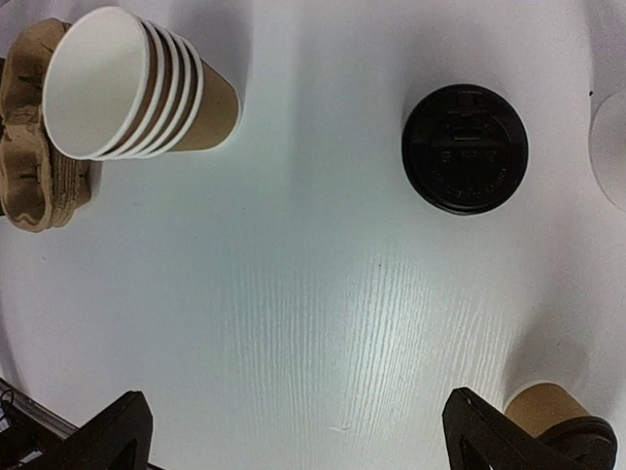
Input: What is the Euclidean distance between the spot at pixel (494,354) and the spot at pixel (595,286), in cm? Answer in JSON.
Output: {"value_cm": 10.7}
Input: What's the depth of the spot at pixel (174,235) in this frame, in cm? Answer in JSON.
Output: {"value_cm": 31.6}
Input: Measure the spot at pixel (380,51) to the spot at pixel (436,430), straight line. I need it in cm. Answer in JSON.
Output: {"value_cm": 33.3}
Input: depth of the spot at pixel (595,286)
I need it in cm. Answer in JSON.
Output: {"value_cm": 23.3}
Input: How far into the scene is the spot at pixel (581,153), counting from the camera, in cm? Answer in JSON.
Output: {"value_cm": 22.5}
